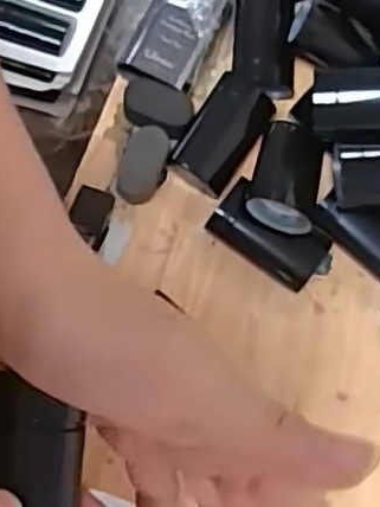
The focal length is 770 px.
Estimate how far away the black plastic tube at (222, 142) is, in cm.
39.6
